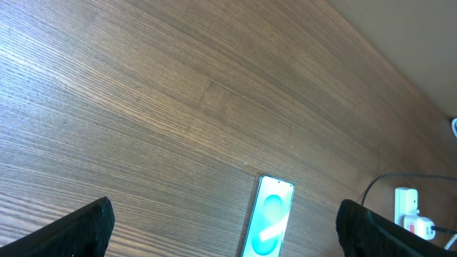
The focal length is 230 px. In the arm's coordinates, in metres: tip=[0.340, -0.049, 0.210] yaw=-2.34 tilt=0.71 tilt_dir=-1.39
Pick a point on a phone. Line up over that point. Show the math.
Phone: pixel (275, 190)
Spot straight below the gripper: (149, 170)
Error right in the picture: about 0.195 m
Error up in the picture: about -0.035 m
Picture right, in the arm's axes = (cos(yaw), sin(yaw)) = (cos(-2.34), sin(-2.34)) = (-0.696, -0.718)
Picture up, in the arm's axes = (-sin(yaw), cos(yaw)) = (0.718, -0.696)
Move = error right * picture right + error up * picture up = 0.195 * (-0.696, -0.718) + (-0.035) * (0.718, -0.696) = (-0.161, -0.116) m
New position = tip + move = (0.340, -0.049) + (-0.161, -0.116) = (0.179, -0.165) m
Distance to move = sqrt((-0.161)^2 + (-0.116)^2) = 0.198 m
Already lined up (within 0.02 m)? 0.198 >= 0.02, so no
